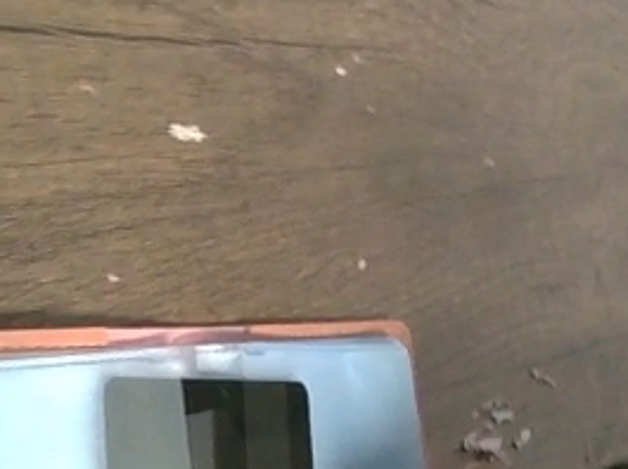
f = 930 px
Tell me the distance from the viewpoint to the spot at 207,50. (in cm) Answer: The spot at 207,50 appears at a camera distance of 20.6 cm.
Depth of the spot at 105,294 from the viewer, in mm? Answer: In this image, the depth of the spot at 105,294 is roughly 170 mm.
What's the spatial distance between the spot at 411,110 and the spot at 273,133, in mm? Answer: A string stretched from the spot at 411,110 to the spot at 273,133 would measure 60 mm.
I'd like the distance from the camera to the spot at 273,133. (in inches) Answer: The depth of the spot at 273,133 is 8.6 in.
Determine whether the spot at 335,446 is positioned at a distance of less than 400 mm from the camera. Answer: yes
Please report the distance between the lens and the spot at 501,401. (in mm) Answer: The depth of the spot at 501,401 is 274 mm.
